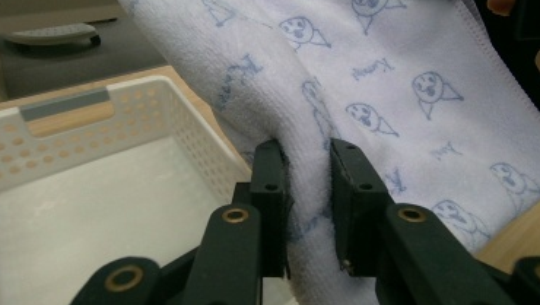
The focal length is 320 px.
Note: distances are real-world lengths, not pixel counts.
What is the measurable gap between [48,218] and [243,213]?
322 mm

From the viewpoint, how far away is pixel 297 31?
0.539ft

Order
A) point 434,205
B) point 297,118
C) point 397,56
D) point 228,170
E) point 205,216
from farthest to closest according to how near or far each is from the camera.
point 205,216 → point 228,170 → point 397,56 → point 434,205 → point 297,118

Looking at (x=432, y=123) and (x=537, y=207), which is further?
(x=537, y=207)

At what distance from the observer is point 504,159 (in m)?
0.157

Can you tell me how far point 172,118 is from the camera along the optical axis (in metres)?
0.381

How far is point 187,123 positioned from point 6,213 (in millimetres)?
194

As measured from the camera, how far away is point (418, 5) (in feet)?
0.582

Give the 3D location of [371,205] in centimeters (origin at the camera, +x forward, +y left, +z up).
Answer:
(7.5, -2.4, -1.2)

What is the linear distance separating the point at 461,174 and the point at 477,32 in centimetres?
9.4

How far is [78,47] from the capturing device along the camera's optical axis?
1.713 metres

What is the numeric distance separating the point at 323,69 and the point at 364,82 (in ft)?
0.073

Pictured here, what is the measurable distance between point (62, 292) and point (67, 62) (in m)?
1.684

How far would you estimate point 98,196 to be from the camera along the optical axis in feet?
1.091

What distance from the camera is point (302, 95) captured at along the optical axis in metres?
0.097

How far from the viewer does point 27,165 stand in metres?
0.328

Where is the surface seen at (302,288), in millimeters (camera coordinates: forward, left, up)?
(90, -9, -39)

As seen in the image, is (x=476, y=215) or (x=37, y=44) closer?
(x=476, y=215)

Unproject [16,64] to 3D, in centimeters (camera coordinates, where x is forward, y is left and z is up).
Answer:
(154.6, 124.1, 43.0)

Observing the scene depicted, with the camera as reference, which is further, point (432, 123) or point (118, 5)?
point (118, 5)

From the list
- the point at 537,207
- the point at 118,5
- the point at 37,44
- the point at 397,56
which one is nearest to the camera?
the point at 397,56

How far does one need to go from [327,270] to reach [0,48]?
85.20 inches

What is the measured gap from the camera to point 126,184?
34.7 cm
